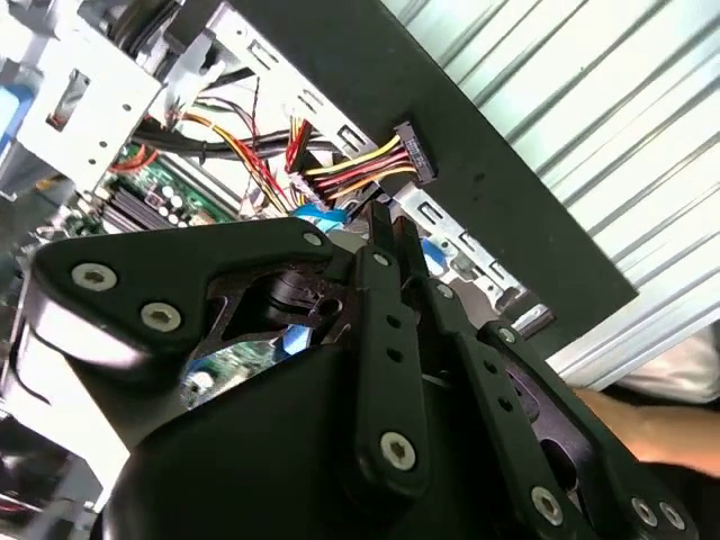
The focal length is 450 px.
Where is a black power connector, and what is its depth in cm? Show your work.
Position in the image: (413, 152)
Edge pixels: (401, 123), (430, 182)
Size in pixels = sqrt((430 - 401)**2 + (182 - 123)**2) = 66 px
Actual size ~ 2.4 cm
Depth = focal length * actual size / size in pixels = 450 * 2.4 / 66 = 16.4 cm
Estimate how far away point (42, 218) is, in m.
0.35
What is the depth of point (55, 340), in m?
0.07
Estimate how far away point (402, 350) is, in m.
0.09
